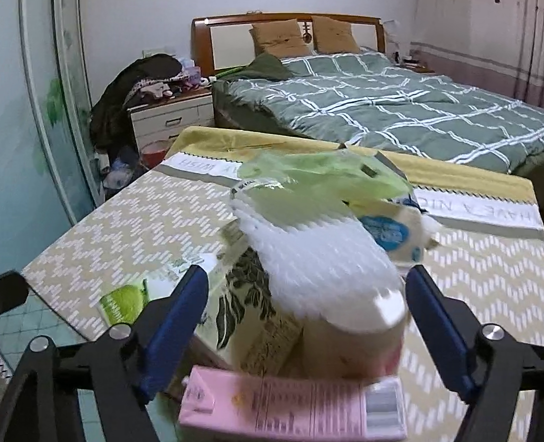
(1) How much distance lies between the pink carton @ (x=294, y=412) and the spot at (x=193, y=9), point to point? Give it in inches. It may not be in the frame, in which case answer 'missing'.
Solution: approx. 100.3 in
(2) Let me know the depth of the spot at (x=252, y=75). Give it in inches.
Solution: approx. 71.0 in
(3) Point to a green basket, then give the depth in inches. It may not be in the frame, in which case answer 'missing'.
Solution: missing
